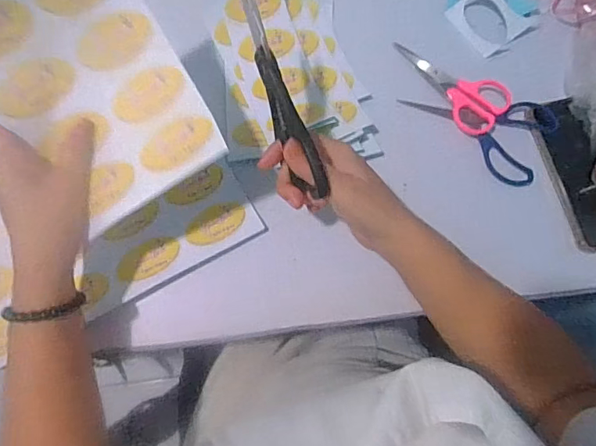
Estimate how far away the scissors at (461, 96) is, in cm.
52.8
